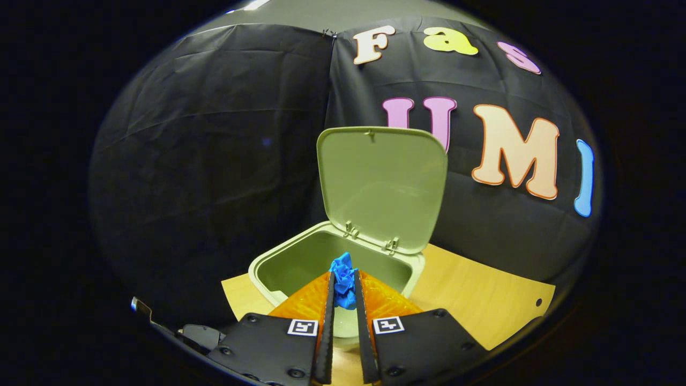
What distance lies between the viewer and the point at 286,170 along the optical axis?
2.556 feet

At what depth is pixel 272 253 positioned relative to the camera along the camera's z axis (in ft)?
0.803

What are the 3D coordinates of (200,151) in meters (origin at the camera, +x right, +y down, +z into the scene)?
(-0.574, -0.269, 0.511)

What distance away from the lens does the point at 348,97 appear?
2.124 feet

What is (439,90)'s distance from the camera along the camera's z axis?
407mm

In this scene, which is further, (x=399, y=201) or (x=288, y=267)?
(x=288, y=267)

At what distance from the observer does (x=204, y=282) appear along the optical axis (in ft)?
2.072

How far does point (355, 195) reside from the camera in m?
0.245

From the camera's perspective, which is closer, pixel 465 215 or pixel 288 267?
pixel 288 267

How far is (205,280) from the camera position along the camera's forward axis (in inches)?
25.04

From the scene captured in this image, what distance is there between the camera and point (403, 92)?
0.513 meters

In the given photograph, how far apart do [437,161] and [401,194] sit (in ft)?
0.203

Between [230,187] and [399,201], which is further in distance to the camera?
[230,187]

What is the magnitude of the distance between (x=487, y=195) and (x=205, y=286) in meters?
1.332

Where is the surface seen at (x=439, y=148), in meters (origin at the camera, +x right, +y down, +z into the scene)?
(0.093, -0.066, 0.139)

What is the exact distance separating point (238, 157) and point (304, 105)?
41.6 centimetres

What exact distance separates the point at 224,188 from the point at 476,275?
105.1cm

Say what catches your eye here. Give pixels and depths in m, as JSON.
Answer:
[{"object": "crumpled paper", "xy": [343, 282], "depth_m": 0.133}]
